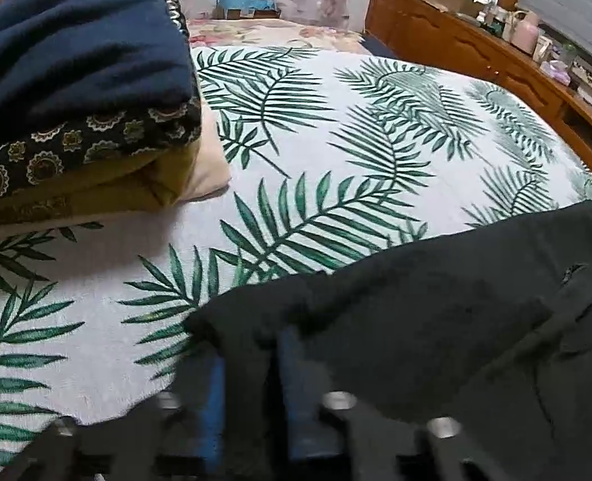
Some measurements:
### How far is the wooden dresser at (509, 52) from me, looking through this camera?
117.5 centimetres

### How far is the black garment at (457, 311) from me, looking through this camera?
15.1 centimetres

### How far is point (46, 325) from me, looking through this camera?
11.3 centimetres

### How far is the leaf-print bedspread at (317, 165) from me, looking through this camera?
21.9 centimetres

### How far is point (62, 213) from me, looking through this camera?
13.7 centimetres

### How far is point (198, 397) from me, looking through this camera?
8.1 centimetres

